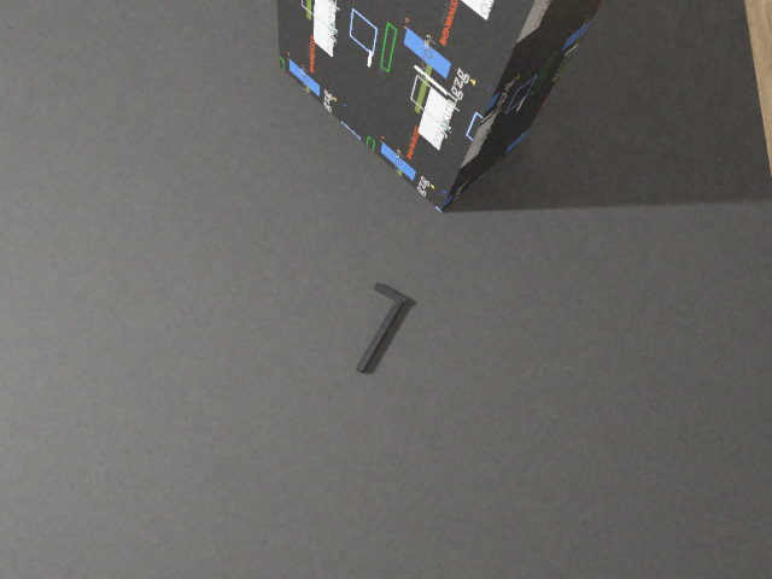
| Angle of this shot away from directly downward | 25° |
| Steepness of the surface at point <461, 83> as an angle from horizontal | 90° |
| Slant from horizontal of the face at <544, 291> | 0° |
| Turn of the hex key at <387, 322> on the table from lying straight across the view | 62° |
